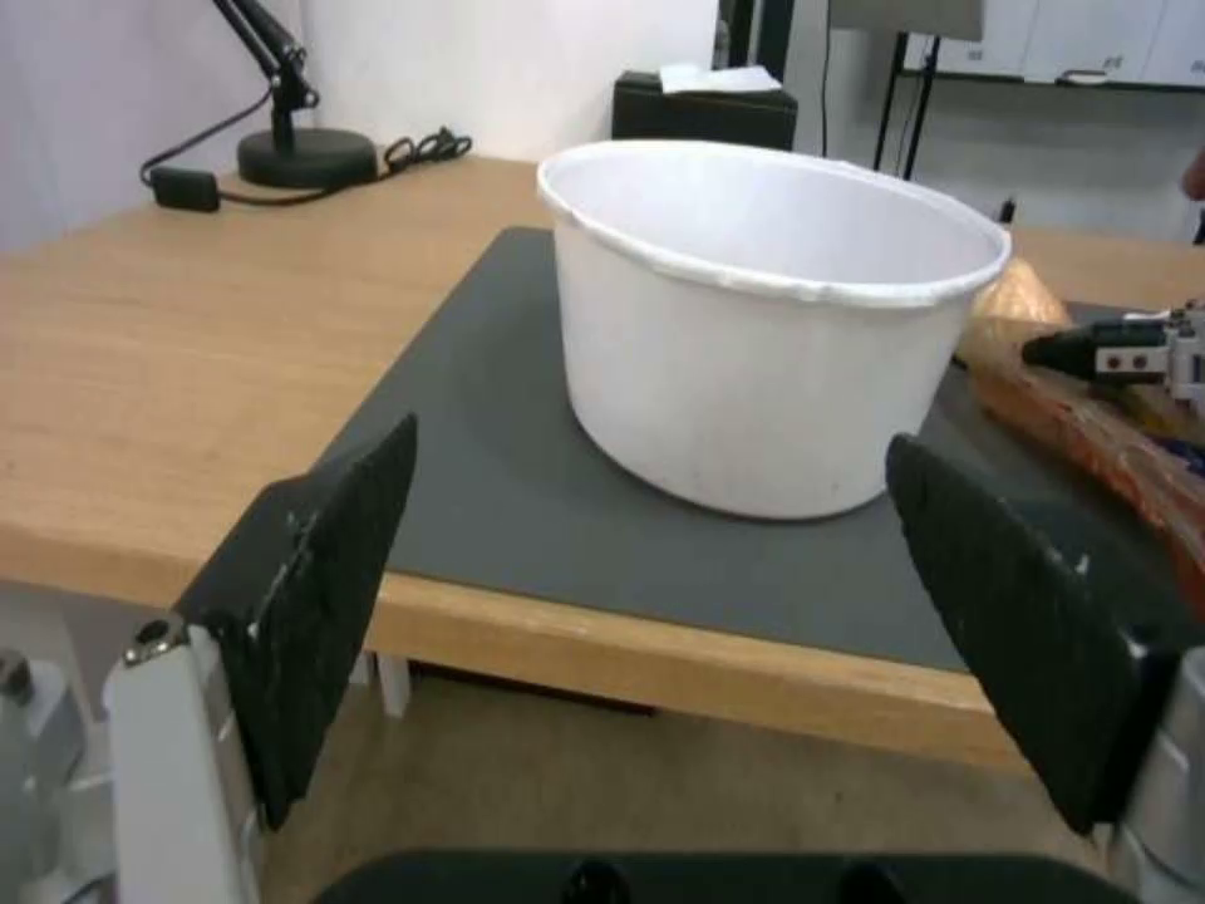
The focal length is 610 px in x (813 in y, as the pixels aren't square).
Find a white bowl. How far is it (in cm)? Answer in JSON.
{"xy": [767, 303], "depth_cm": 22.5}
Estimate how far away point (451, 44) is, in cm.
82.4
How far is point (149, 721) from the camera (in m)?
0.067
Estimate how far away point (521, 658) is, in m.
0.241
